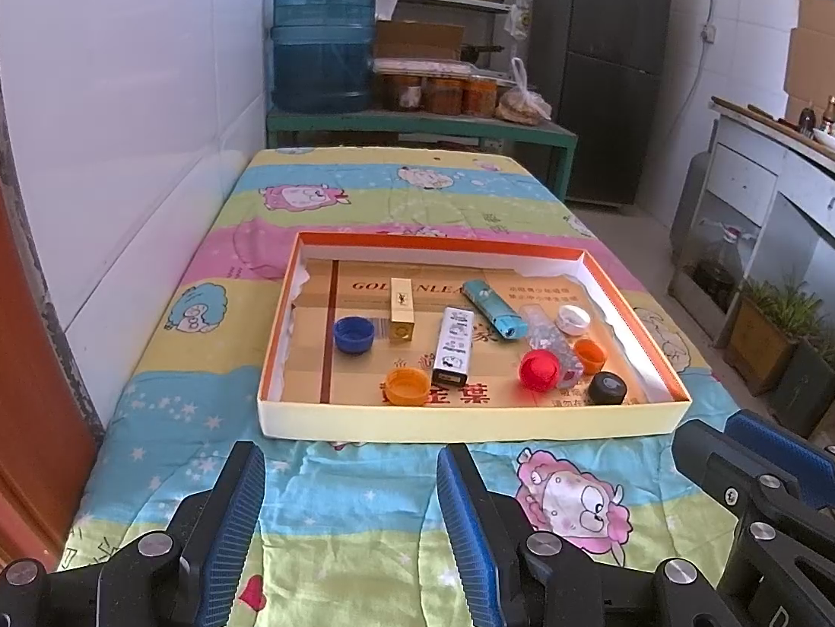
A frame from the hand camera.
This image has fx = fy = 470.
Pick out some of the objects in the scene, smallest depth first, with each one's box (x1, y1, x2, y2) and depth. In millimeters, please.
black bottle cap: [588, 371, 627, 405], 312 mm
orange bottle cap: [384, 367, 431, 406], 318 mm
white small box: [431, 307, 475, 387], 338 mm
clear plastic bottle: [519, 304, 583, 390], 347 mm
orange bottle cap: [572, 338, 607, 375], 351 mm
blue bottle cap: [333, 316, 375, 355], 357 mm
teal lighter: [462, 279, 529, 340], 361 mm
white bottle cap: [557, 304, 591, 336], 388 mm
clear plastic bottle: [694, 225, 744, 311], 1268 mm

